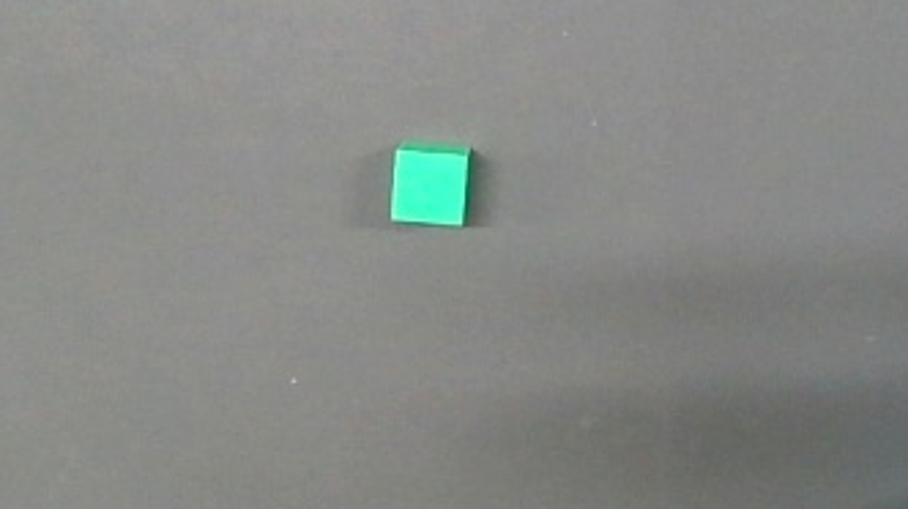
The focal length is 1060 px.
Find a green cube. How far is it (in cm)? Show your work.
Pixel: (430, 179)
Edge pixels: (428, 222), (434, 143)
Span in the image = sqrt((434 - 428)^2 + (222 - 143)^2) = 79 px
Physical span: about 4.0 cm
Depth = focal length * physical span / span in the image = 1060 * 4.0 / 79 = 53.7 cm
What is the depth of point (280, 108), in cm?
54.6
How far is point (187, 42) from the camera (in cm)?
54.0
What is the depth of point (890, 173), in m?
0.543
